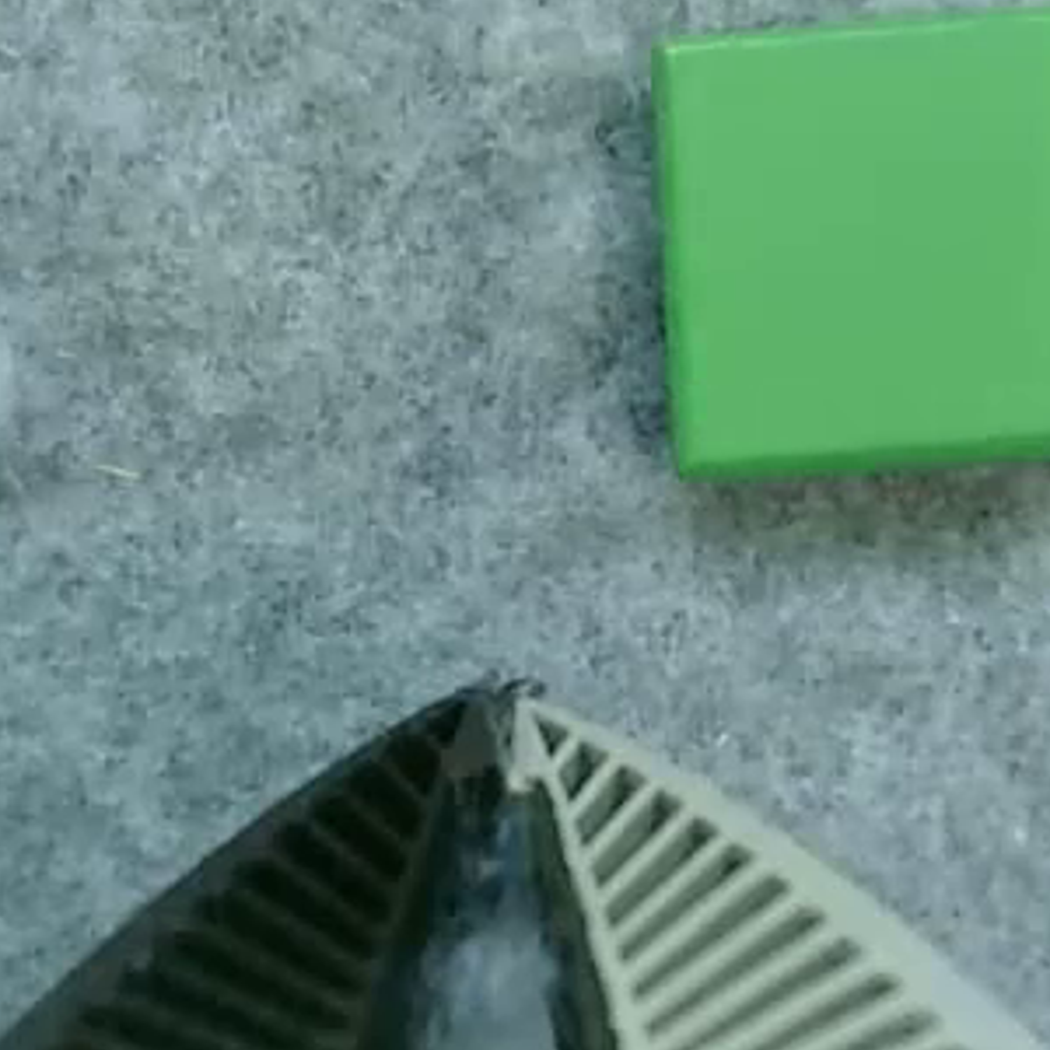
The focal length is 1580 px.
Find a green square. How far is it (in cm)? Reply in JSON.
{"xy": [890, 236], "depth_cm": 12.2}
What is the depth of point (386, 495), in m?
0.135
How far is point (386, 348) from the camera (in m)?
0.135
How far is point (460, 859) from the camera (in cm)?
11.4
